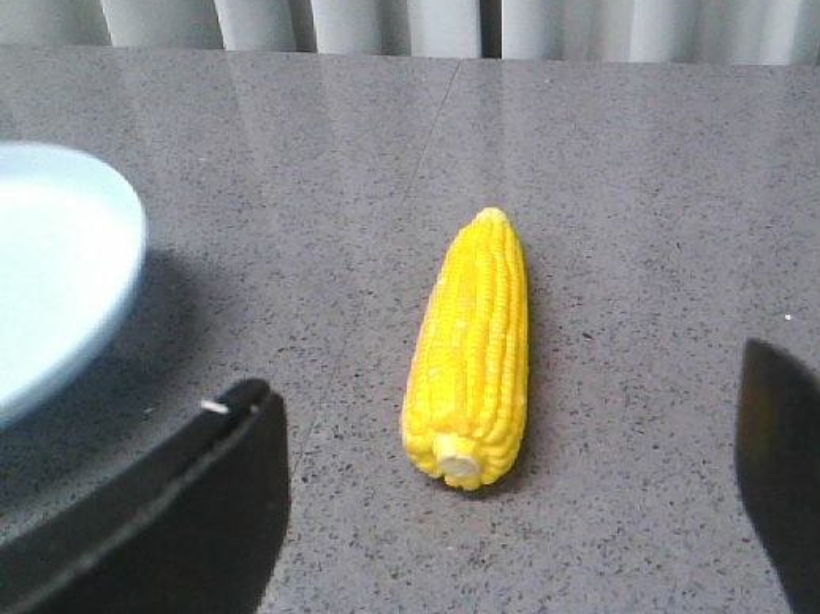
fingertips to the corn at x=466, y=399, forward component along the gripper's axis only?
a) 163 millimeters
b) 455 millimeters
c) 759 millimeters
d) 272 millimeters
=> a
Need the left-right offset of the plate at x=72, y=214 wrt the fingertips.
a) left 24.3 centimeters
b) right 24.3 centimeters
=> a
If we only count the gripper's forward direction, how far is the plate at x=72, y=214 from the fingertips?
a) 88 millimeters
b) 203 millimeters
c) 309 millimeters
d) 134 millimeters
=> c
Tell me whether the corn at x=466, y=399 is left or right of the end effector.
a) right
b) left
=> b
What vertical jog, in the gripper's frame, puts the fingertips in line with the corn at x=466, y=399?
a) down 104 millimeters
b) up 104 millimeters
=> a
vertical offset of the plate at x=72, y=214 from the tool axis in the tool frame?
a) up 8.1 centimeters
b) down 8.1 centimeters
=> b
